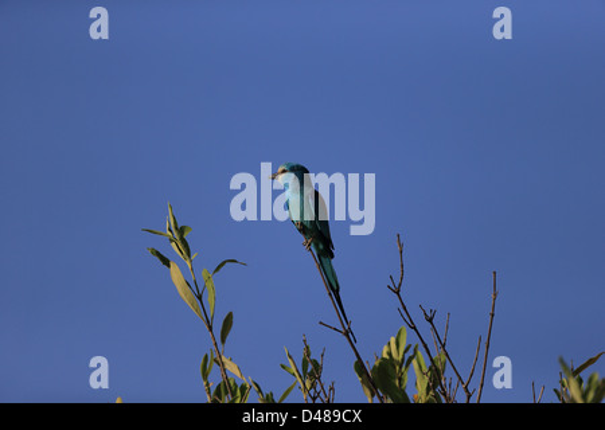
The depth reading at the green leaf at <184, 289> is 1.65 meters.
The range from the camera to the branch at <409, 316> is 1.60 meters.
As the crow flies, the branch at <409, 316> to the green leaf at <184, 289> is 0.41 meters.
